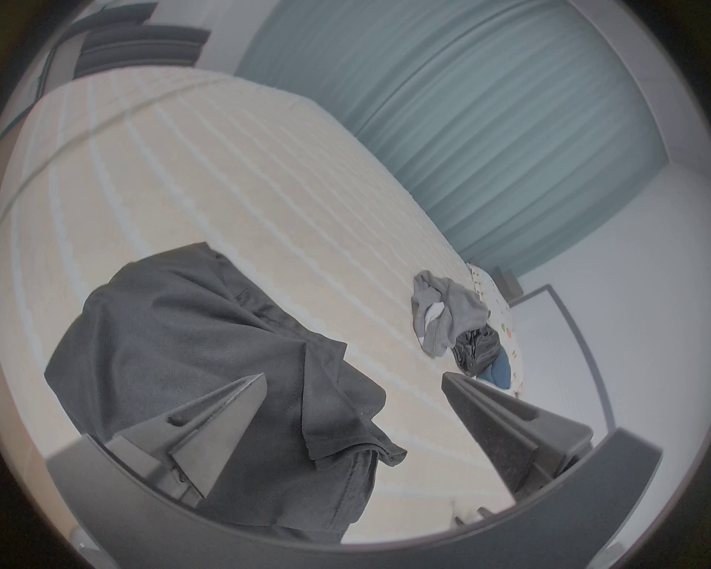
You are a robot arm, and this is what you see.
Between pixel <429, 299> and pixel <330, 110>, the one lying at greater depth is pixel <330, 110>.
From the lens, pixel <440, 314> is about 0.395 m away.
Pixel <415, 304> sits 0.411 m from the camera.
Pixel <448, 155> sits 1.082 m from the camera.
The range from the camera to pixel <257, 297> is 0.187 m.
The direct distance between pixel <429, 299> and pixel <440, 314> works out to 0.043 m.
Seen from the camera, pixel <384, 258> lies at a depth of 0.431 m.
